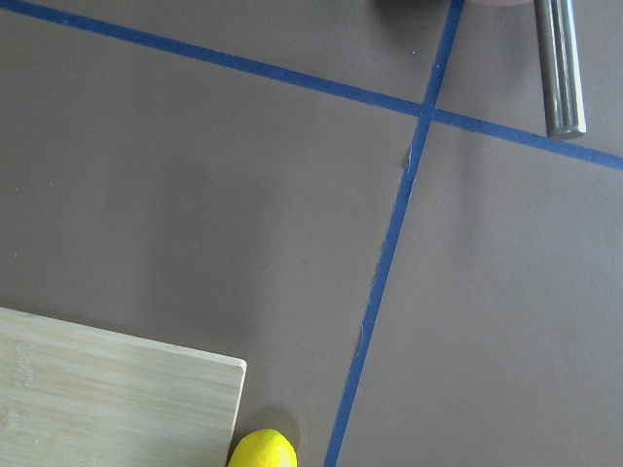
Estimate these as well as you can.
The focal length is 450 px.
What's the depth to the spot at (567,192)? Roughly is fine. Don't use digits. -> thirty-six centimetres
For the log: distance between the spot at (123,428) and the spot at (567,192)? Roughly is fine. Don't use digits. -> forty centimetres
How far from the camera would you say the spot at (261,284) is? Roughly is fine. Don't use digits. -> thirty-seven centimetres
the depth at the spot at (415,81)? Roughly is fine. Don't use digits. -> thirty-five centimetres
